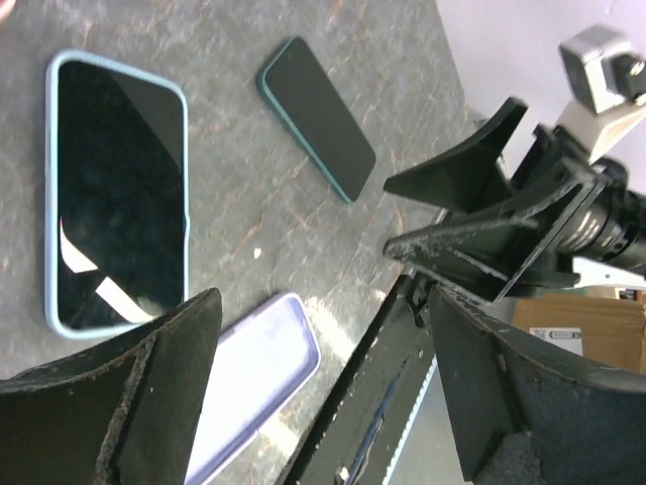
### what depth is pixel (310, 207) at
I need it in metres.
Approx. 0.351 m

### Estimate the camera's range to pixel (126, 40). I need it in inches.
Approx. 9.4 in

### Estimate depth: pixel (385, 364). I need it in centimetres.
Approx. 42.5 cm

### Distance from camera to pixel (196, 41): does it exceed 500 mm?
No

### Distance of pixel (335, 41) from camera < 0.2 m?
No

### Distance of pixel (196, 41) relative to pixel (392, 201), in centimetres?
Approx. 25.7 cm

